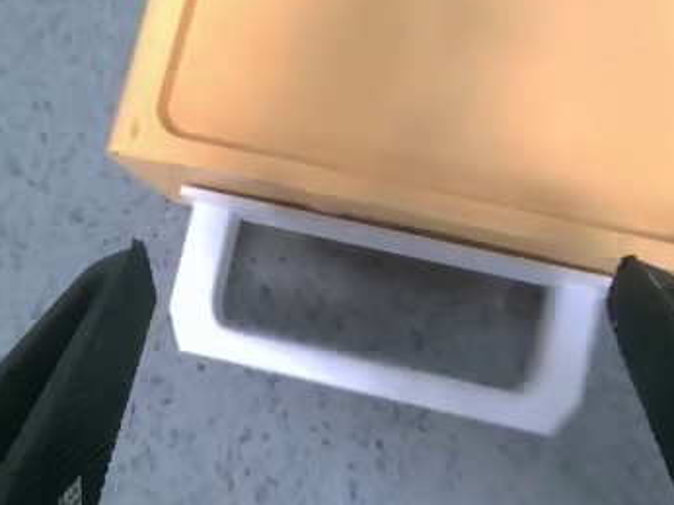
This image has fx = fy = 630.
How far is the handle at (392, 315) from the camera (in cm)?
22.0
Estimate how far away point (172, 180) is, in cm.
21.0
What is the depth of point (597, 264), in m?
0.192
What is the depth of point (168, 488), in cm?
26.2
